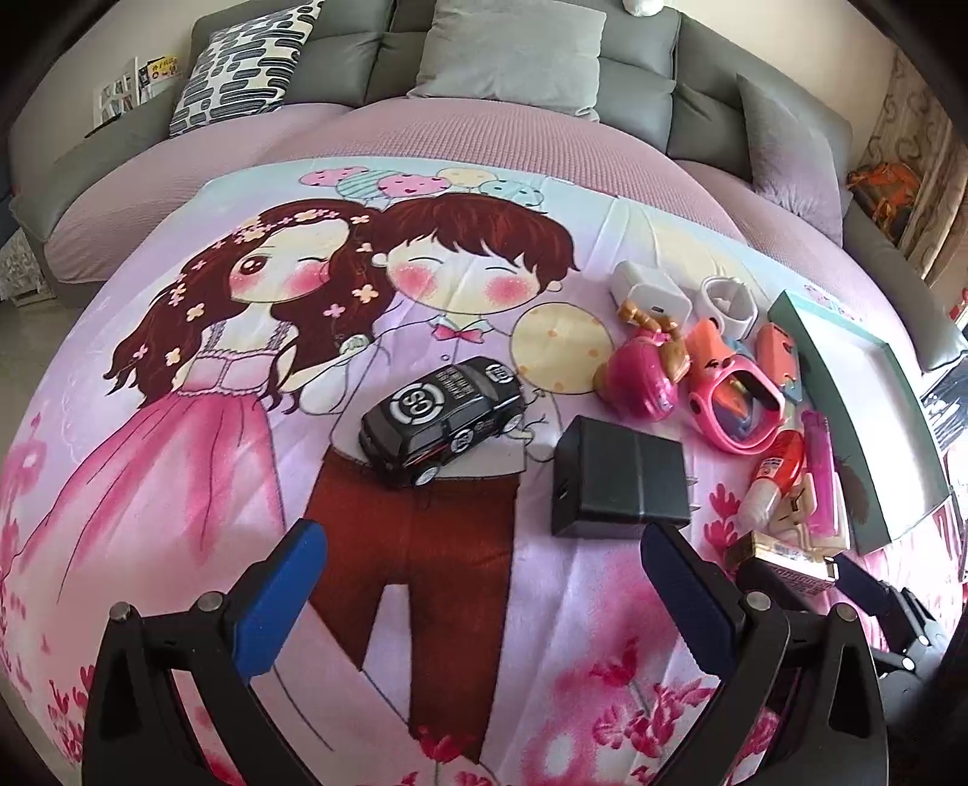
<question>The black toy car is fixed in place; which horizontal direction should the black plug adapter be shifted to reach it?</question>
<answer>left</answer>
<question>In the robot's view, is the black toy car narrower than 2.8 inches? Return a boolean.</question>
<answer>True</answer>
